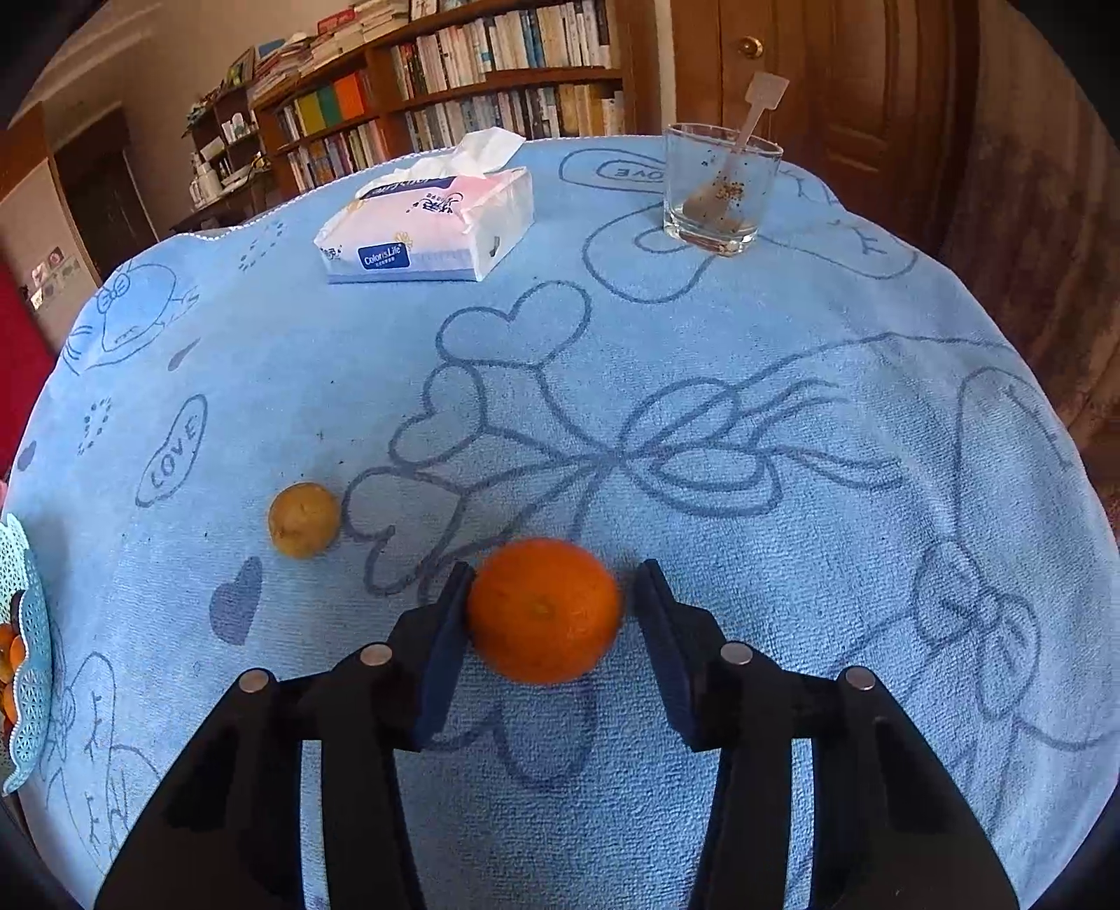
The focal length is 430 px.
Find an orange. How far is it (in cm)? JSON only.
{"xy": [542, 609], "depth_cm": 9.6}
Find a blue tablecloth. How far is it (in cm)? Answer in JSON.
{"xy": [770, 336], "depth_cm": 18.0}
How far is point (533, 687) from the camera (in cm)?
11.0
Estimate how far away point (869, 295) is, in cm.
19.0
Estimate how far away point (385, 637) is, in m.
0.12
